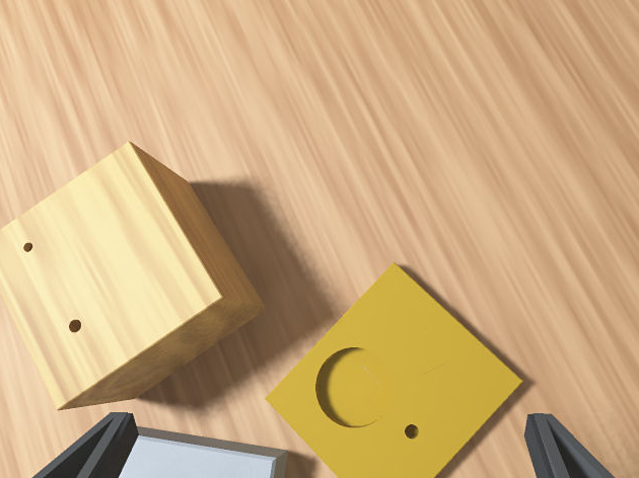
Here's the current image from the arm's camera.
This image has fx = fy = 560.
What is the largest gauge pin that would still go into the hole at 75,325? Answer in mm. 5 mm
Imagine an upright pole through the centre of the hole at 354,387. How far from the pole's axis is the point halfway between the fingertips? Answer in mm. 16 mm
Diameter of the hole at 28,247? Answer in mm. 4 mm
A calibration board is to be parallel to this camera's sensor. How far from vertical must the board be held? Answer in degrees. 74 deg
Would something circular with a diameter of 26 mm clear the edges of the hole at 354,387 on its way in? yes
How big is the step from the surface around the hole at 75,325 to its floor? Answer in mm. 5 mm
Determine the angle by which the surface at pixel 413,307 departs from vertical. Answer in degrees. 90 deg
